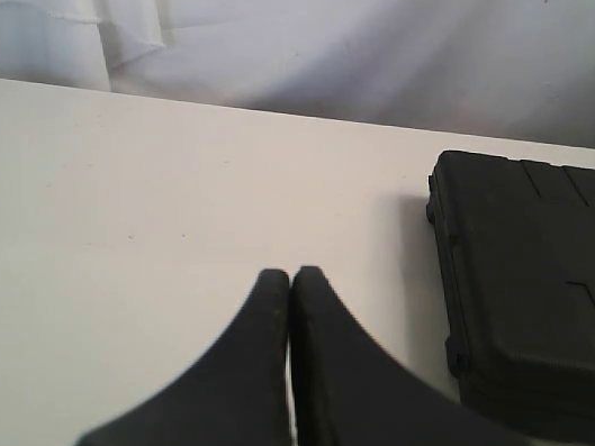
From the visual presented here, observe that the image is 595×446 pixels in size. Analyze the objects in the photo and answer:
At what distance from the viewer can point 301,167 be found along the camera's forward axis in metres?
0.574

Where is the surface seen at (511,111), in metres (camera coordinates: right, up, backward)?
(0.332, 0.174, -0.863)

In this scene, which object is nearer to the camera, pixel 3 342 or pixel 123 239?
pixel 3 342

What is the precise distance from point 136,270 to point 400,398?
1.228 ft

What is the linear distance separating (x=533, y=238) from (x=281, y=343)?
35.9cm

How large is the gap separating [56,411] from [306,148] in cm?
37.8

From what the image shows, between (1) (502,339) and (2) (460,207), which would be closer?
(1) (502,339)

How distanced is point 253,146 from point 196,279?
22.9 centimetres

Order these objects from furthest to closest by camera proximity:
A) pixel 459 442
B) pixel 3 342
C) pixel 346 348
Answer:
pixel 3 342 → pixel 346 348 → pixel 459 442

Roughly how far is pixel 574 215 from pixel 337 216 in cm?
18.9

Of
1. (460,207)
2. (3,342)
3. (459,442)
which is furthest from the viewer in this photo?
(460,207)

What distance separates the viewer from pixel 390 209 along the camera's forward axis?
523 mm

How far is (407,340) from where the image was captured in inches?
15.17

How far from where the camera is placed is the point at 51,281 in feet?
1.319

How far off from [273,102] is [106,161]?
1.196ft

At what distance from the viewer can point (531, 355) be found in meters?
0.307

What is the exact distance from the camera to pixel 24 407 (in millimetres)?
318

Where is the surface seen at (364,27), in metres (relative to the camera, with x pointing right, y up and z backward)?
(0.098, 0.285, -0.791)

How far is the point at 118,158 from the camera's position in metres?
0.556

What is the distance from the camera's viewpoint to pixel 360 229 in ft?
1.607

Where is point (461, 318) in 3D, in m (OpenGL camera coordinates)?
(0.103, -0.060, -0.358)

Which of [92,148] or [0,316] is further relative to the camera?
[92,148]

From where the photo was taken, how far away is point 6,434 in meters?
0.304
